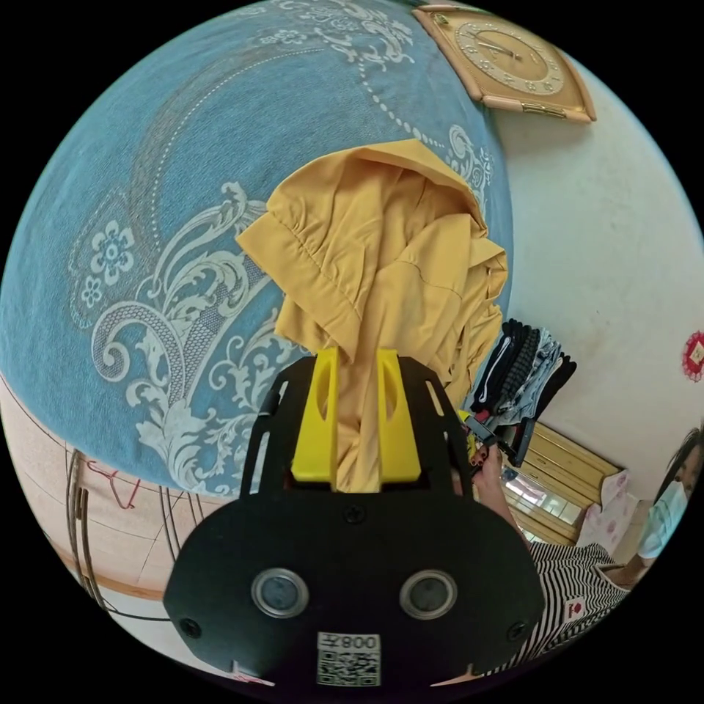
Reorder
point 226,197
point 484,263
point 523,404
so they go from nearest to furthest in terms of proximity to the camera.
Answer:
1. point 226,197
2. point 484,263
3. point 523,404

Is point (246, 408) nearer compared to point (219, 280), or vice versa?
point (219, 280)

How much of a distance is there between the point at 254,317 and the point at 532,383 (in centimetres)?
102.2

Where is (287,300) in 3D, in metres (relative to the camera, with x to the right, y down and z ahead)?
(-0.060, -0.052, 0.177)

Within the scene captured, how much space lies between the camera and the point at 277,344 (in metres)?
0.197

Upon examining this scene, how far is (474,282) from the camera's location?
42.5cm

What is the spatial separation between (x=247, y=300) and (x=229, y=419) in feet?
0.408

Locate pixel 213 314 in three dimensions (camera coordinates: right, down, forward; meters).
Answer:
(-0.116, -0.036, 0.145)

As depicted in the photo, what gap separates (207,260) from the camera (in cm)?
12.5

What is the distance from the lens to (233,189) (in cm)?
11.1

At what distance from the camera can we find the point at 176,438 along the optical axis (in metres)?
0.150

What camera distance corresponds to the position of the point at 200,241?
11.4 centimetres

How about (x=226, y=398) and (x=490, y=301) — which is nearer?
(x=226, y=398)

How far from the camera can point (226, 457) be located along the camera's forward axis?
19.9 centimetres

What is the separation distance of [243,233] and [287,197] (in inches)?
1.88

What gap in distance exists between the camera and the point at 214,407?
0.172 metres

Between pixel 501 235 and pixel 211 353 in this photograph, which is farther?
pixel 501 235

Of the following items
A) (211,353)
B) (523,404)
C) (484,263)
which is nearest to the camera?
(211,353)

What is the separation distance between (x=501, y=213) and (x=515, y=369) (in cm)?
65.0

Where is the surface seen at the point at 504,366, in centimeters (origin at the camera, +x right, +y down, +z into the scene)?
(69.9, 3.9, 80.4)

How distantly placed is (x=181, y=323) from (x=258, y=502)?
153 millimetres

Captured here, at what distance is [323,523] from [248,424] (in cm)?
19.7

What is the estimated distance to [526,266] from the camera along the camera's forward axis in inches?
25.23
